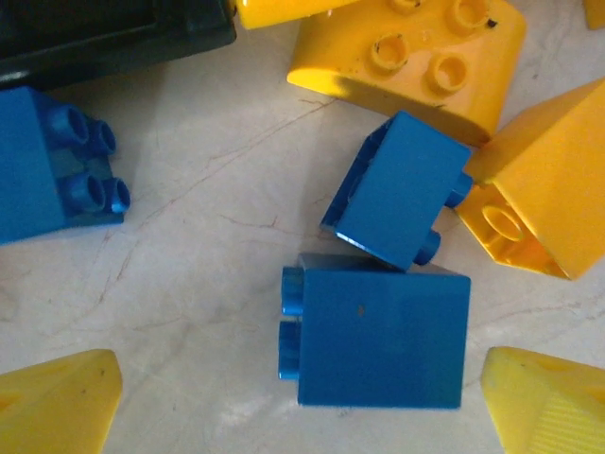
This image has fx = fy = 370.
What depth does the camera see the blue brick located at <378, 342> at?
Roughly 8.4 cm
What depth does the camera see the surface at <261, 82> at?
Roughly 11.1 cm
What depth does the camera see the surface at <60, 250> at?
Roughly 11.0 cm
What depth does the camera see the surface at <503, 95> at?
Roughly 10.1 cm
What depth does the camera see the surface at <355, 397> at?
Roughly 8.5 cm
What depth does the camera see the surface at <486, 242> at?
Roughly 11.4 cm
